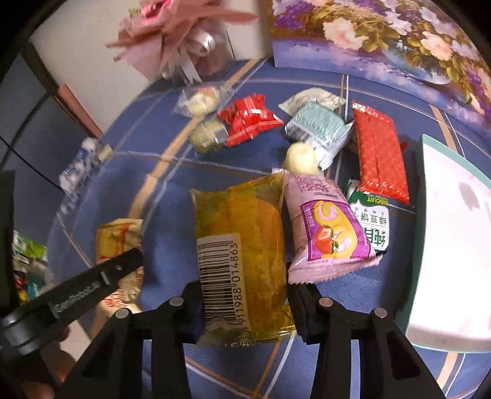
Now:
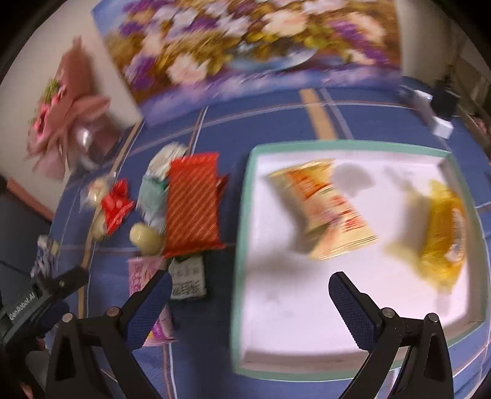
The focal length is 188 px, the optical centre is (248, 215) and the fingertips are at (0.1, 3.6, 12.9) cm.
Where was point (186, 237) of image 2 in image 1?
[387, 182]
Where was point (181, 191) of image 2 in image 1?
[371, 135]
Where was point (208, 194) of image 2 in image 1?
[398, 152]
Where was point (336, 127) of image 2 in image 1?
[458, 151]
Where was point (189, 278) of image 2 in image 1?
[374, 226]
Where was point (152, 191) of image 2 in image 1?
[331, 118]
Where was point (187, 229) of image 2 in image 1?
[388, 174]
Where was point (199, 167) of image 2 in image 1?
[383, 124]
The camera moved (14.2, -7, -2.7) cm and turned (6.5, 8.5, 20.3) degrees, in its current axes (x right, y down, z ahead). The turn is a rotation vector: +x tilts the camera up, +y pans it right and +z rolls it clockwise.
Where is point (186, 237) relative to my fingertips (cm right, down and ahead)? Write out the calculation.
In image 1: (387, 182)
Lens distortion: too large to triangulate
Depth by eye ≈ 17.4 cm
Right of the camera ≈ -6.0 cm
Down from the camera ≈ 2.1 cm
From the fingertips = (right, down, depth) − fingertips = (-6.0, 2.1, 17.4) − (0.1, 3.6, 12.9) = (-6.1, -1.5, 4.5) cm
Is that point where the fingertips would close? no
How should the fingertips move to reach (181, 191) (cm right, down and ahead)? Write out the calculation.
In image 1: (371, 135)
Lens distortion: too large to triangulate
Depth by eye ≈ 19.6 cm
Right of the camera ≈ -7.3 cm
Down from the camera ≈ -2.7 cm
From the fingertips = (right, down, depth) − fingertips = (-7.3, -2.7, 19.6) − (0.1, 3.6, 12.9) = (-7.4, -6.3, 6.7) cm
Is that point where the fingertips would close? no
